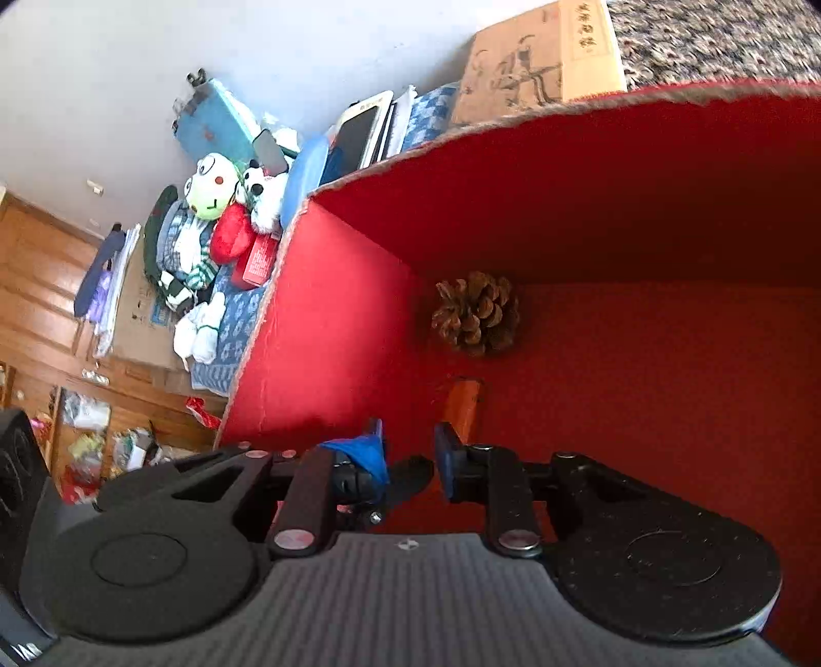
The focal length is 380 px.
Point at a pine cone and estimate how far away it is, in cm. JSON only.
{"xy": [477, 316], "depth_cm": 20.5}
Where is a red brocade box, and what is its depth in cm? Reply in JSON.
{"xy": [651, 226], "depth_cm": 13.2}
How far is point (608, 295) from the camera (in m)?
0.191
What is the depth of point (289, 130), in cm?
60.5
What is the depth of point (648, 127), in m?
0.088
